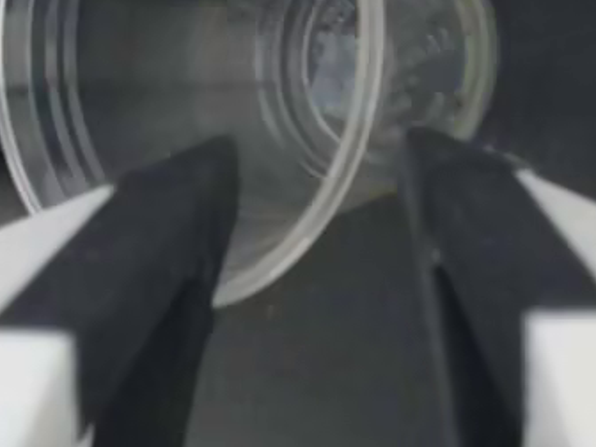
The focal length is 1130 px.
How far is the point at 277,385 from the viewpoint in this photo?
0.265 metres

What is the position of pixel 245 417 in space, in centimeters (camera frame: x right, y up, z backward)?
(-1.2, -4.6, -27.2)

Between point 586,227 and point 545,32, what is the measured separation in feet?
0.470

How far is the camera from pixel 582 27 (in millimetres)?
216

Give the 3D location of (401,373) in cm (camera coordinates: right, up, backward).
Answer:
(2.2, -3.2, -24.4)

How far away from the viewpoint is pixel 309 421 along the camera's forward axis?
0.260 meters

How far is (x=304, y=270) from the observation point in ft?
0.851

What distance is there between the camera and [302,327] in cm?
26.0

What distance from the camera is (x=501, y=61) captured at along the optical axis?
0.227m

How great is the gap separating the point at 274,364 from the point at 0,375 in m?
0.203

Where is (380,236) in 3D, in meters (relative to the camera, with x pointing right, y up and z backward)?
(0.018, -0.003, -0.246)

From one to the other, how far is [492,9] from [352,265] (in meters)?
0.064

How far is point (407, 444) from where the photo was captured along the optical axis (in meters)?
0.243

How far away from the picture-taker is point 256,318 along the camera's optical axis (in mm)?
269

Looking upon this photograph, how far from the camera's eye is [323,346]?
0.257 meters
